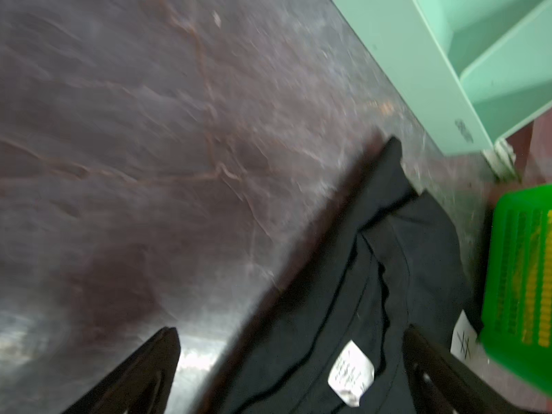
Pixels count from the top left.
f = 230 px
1. Range to the point at [411, 129]? (Unit: centimetres) No need to be exact. Just the number.
21
2. Estimate depth: the point at [336, 256]. (Unit: centimetres) No need to be exact. Just the number.
16
3. What distance separates the point at [30, 363] from the camera? (Unit: centimetres) No need to be exact. Just the number.
9
